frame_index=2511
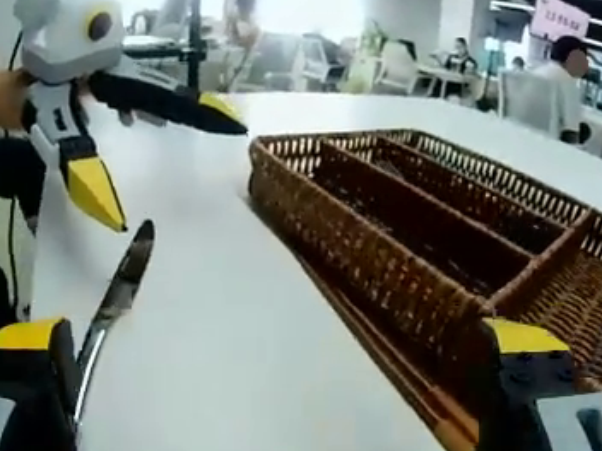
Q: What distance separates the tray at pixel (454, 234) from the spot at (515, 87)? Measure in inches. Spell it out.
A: Eighty-one inches.
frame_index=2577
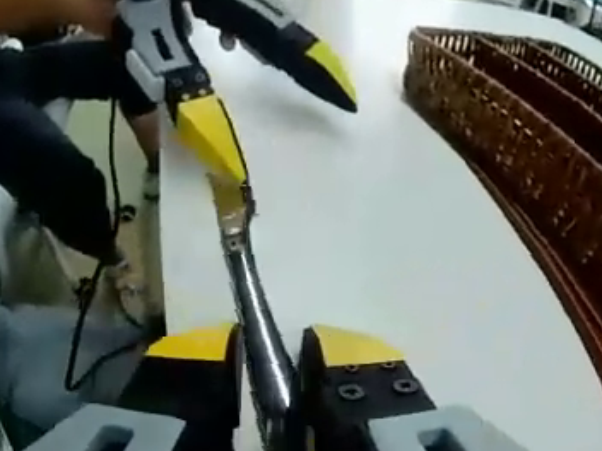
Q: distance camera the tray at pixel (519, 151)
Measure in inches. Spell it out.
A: Seven inches.
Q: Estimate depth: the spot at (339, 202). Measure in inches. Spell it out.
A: Seven inches.
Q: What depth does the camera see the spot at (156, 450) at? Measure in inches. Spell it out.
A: Two inches.
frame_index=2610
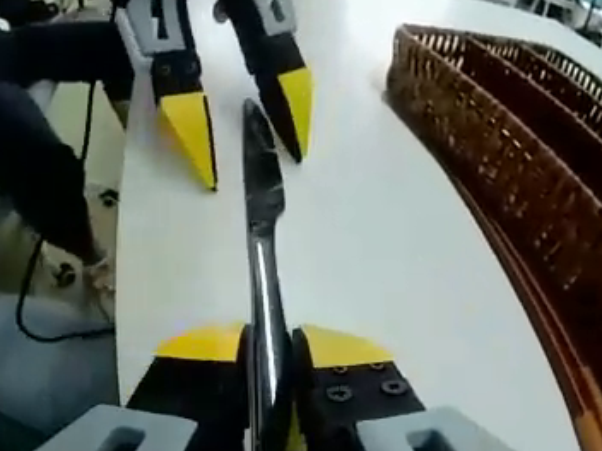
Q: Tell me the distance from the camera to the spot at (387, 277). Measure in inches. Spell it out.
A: Six inches.
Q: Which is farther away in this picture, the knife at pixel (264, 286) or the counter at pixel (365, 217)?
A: The counter.
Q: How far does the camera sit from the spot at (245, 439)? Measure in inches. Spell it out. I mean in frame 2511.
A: Five inches.
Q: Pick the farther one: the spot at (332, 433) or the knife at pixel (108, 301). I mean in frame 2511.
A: The knife at pixel (108, 301).
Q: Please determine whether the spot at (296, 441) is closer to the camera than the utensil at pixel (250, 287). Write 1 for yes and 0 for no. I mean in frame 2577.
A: 1
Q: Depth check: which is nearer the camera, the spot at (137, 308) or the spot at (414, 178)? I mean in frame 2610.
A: The spot at (137, 308).
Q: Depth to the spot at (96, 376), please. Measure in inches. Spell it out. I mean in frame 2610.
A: Eleven inches.
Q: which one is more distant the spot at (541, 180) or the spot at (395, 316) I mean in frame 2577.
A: The spot at (541, 180).
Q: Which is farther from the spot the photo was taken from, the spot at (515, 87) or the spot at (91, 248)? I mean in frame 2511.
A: The spot at (515, 87).
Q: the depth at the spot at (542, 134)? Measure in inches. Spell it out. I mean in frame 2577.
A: Six inches.
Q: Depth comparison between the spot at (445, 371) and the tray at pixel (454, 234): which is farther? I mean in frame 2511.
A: The tray at pixel (454, 234).
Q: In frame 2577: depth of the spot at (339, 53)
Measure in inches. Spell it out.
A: Thirteen inches.
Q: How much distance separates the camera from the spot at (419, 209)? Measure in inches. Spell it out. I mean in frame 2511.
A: Eleven inches.
